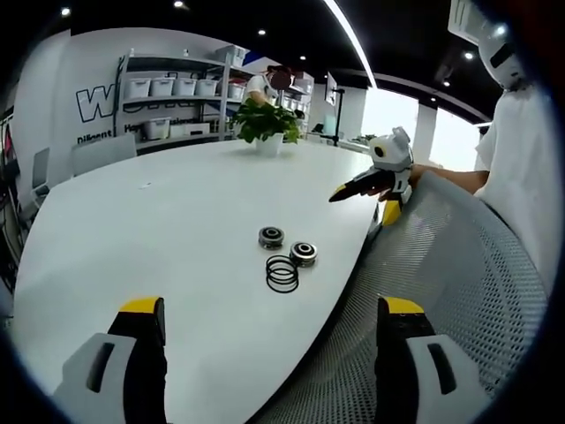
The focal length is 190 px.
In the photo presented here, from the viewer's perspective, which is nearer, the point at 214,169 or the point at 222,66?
the point at 214,169

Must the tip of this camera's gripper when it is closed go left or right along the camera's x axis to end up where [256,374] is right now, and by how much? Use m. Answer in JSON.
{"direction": "left", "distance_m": 0.025}

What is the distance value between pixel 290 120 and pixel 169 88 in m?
1.806

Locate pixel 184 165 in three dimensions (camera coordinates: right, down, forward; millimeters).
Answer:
(-386, -207, 678)

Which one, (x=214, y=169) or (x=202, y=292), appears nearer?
(x=202, y=292)

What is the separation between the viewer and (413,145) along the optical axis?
4.155 metres

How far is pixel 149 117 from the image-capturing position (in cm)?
188.6

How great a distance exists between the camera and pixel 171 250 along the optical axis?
0.259 metres

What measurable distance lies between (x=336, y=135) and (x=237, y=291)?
2.309 m

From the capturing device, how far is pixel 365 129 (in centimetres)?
476.0

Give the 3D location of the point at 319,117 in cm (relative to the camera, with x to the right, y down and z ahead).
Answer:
(124.4, -310.9, 520.0)

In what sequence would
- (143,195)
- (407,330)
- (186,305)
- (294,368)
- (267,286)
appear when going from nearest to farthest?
1. (407,330)
2. (294,368)
3. (186,305)
4. (267,286)
5. (143,195)

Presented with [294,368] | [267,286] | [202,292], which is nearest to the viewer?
[294,368]

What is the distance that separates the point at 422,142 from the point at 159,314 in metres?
6.166

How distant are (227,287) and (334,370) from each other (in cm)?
16.1

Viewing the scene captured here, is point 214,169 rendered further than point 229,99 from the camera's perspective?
No

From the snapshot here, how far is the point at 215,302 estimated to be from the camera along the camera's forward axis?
0.196m

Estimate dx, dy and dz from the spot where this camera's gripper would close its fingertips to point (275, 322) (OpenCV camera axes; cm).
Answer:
(-0.7, 6.0, 6.9)

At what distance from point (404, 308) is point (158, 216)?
16.45 inches

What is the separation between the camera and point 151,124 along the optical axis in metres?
1.674

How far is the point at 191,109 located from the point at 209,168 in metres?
2.558

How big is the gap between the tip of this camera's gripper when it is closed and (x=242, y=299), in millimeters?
111

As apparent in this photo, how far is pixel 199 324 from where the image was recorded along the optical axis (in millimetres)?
166

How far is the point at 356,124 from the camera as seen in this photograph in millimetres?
4861

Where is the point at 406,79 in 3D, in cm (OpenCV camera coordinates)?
(317.1, -342.0, 287.9)

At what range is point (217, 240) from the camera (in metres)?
0.298

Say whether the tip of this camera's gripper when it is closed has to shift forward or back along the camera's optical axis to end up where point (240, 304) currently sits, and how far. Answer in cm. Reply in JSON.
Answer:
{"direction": "forward", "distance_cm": 8.5}
